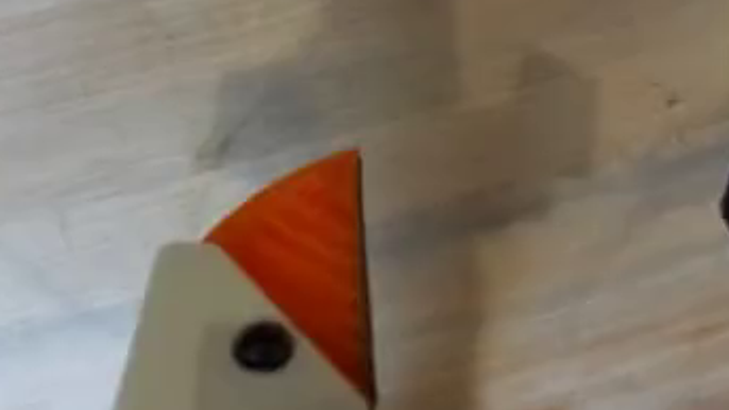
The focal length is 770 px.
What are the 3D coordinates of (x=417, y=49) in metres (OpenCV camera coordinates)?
(0.026, -0.077, 0.380)

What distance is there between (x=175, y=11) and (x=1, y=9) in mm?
73

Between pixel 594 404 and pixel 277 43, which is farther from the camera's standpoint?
pixel 594 404

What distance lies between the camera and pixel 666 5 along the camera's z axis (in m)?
0.396

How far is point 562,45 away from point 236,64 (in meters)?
0.164

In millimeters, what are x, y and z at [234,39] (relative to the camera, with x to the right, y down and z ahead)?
(-60, -77, 357)

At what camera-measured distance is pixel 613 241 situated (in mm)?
431

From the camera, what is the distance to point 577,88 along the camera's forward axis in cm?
40.0

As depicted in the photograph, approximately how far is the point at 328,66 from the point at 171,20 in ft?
0.252

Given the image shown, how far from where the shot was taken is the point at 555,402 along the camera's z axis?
0.459 metres

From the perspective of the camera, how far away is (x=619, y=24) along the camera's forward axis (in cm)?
39.5

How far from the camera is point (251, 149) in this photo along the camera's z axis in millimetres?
378

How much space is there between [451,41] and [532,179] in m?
0.086

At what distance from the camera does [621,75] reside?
405 mm

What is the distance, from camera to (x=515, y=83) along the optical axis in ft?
1.291

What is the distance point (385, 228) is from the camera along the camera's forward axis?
1.326 feet

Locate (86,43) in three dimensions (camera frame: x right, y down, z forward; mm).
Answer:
(-127, -74, 349)

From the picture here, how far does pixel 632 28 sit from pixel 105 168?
10.83 inches

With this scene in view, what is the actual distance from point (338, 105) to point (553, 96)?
0.370 ft
